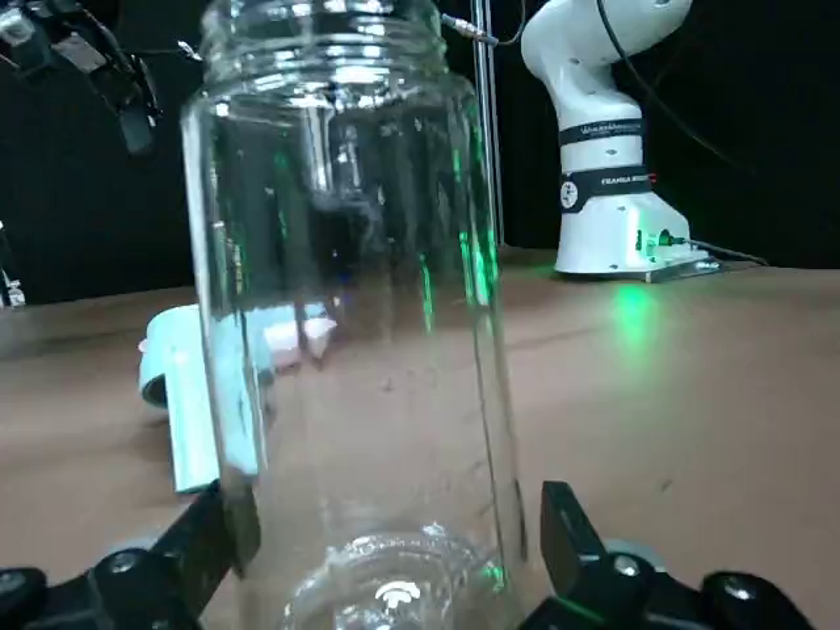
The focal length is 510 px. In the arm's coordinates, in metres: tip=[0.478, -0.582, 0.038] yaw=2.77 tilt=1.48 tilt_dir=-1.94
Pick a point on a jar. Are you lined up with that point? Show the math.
Jar: pixel (343, 223)
Going straight down, the gripper lands at: (411, 600)
Gap right in the image ~ 0.002 m
Gap up in the image ~ -0.035 m, ignoring height (the point only appears above the landing spot because of the viewpoint)
Image right, in the arm's axes = (cos(yaw), sin(yaw)) = (cos(2.77), sin(2.77)) = (-0.932, 0.363)
Image up, in the arm's axes = (-sin(yaw), cos(yaw)) = (-0.363, -0.932)
Move = gap right * image right + gap up * image up = 0.002 * (-0.932, 0.363) + (-0.035) * (-0.363, -0.932) = (0.011, 0.033) m
New position = tip + move = (0.478, -0.582) + (0.011, 0.033) = (0.489, -0.549) m
Distance to move = sqrt(0.011**2 + 0.033**2) = 0.035 m
Lined up (within 0.02 m)? 0.035 >= 0.02, so no
